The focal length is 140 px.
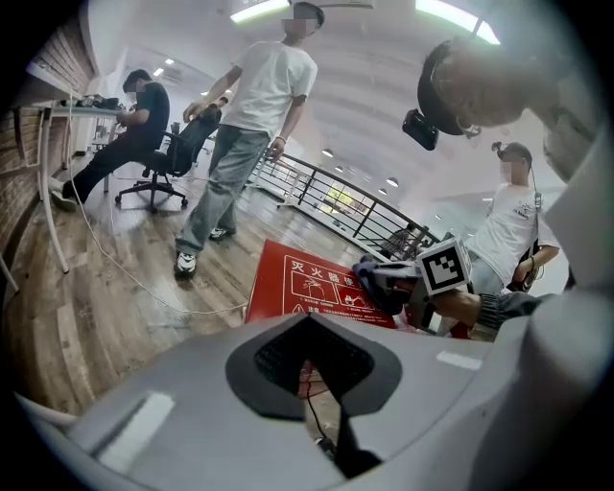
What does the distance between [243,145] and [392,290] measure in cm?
98.9

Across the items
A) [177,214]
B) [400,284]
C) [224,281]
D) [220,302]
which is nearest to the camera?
[400,284]

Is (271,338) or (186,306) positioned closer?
(271,338)

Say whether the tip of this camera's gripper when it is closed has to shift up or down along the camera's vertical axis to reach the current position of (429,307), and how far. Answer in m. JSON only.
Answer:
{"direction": "down", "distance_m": 0.051}

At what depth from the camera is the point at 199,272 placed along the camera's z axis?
2.360 ft

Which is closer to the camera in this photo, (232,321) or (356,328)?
(356,328)

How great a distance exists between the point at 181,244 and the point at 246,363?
3.077 feet

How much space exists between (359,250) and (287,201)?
1694mm

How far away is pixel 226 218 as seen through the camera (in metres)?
1.070

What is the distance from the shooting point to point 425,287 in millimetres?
184

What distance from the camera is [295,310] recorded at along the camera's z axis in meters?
0.177

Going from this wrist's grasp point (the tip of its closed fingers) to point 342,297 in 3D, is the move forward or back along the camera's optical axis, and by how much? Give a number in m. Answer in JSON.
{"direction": "forward", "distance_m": 0.130}

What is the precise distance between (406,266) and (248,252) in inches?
42.58

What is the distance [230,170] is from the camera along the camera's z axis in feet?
2.417

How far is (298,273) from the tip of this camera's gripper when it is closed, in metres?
0.131

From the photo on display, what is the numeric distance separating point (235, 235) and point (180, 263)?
2.005 ft

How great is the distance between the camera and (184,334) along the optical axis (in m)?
0.429

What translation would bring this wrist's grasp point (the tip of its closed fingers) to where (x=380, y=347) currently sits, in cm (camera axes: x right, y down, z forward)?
(2.7, -0.4, -5.5)

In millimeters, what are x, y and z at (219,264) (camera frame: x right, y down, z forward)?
(-563, 136, 854)

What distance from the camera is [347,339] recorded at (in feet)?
0.216

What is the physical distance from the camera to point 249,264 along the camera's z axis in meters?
1.005

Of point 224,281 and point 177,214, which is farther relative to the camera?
point 177,214

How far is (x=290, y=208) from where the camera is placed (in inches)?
114.15

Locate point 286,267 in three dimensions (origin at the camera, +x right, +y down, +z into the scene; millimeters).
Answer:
(-33, 40, 238)

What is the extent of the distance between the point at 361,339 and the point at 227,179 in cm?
93.2

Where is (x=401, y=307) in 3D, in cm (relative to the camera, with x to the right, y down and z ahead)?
(18.7, 12.6, 24.0)

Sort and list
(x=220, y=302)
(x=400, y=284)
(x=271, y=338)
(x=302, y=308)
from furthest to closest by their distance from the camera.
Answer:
(x=220, y=302) > (x=400, y=284) > (x=302, y=308) > (x=271, y=338)
